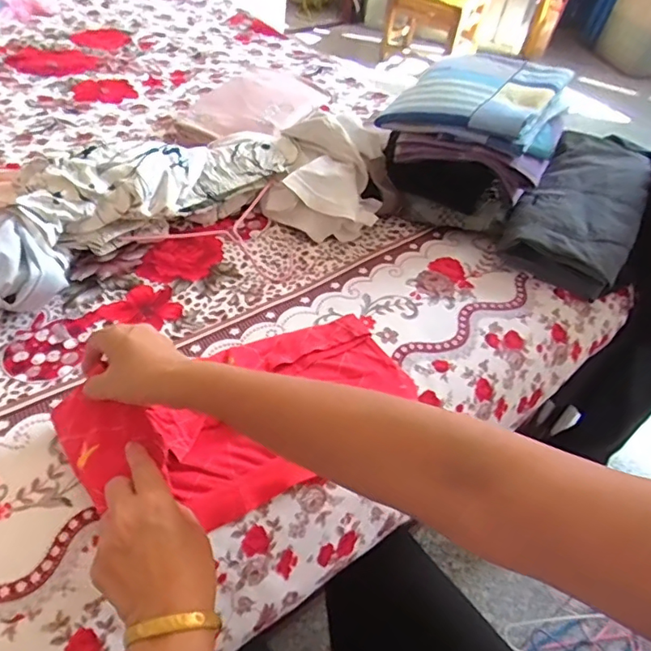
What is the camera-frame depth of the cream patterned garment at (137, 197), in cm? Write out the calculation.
Edges: (18, 215), (297, 154)
Real size across the view ≈ 38.1 cm
Size in pixels = √((297 - 18)² + (215 - 154)²) = 286 px
Focal length ≈ 540 px
Distance = focal length · real size / size in pixels = 540 · 38.1 / 286 = 71.9 cm
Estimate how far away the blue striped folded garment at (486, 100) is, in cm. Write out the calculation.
Edges: (389, 104), (559, 137)
Real size across the view ≈ 24.7 cm
Size in pixels = √((559 - 389)² + (137 - 104)²) = 173 px
Distance = focal length · real size / size in pixels = 540 · 24.7 / 173 = 77.1 cm
